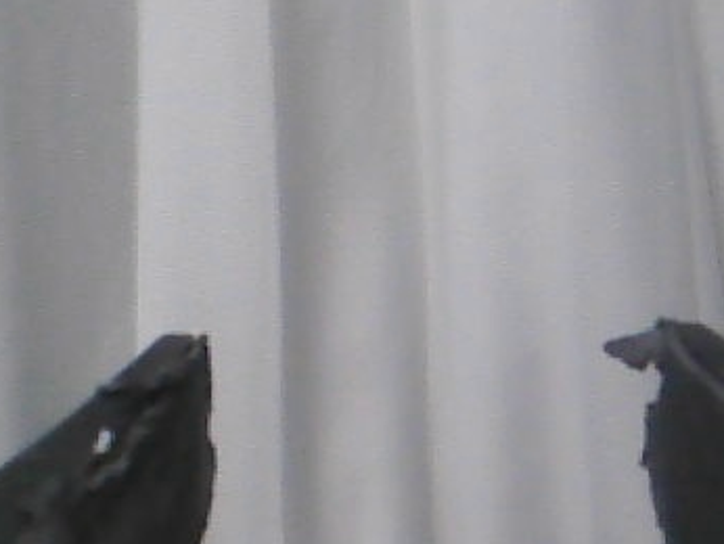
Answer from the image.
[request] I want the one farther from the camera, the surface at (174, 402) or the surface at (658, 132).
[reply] the surface at (658, 132)
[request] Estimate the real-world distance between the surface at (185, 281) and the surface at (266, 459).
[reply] ~4.9 inches
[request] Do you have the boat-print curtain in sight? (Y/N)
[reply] N
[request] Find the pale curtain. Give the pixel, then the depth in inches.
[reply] (423, 9), 25.8 inches
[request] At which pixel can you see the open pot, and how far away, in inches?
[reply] I don't see the open pot anywhere in the frame.
